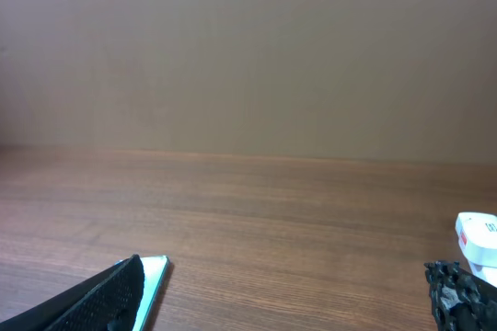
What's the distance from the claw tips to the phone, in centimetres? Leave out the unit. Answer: 31.5
